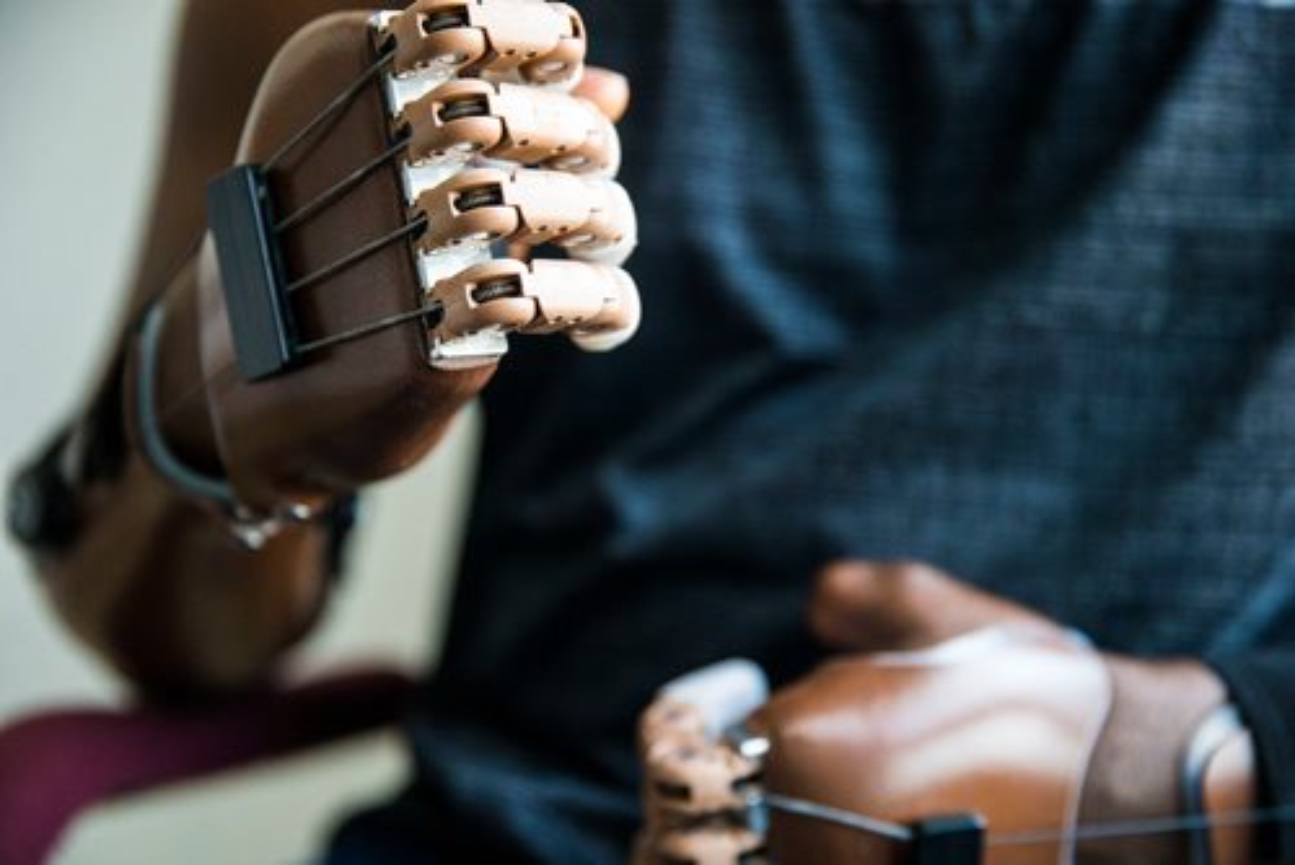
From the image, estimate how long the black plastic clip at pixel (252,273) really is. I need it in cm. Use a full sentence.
The actual length of the black plastic clip at pixel (252,273) is close to 6.3 centimetres.
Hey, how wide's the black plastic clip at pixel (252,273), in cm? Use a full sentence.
The black plastic clip at pixel (252,273) is roughly 1.8 centimetres across.
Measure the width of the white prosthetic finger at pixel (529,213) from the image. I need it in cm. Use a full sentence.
The true width of the white prosthetic finger at pixel (529,213) is 2.1 centimetres.
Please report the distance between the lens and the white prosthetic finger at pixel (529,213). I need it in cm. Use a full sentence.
From the viewpoint of this photo, the white prosthetic finger at pixel (529,213) is 67.6 centimetres away.
